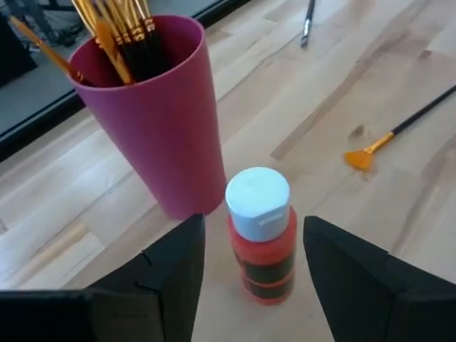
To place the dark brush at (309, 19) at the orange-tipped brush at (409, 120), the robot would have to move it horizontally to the right in the image.
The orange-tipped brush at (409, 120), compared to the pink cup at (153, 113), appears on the right side in the image.
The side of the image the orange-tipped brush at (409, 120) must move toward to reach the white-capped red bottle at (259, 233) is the left.
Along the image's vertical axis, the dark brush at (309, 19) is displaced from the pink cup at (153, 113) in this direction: up.
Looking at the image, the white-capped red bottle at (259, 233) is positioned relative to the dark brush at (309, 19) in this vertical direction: down.
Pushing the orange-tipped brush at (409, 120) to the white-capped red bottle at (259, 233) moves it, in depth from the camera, closer
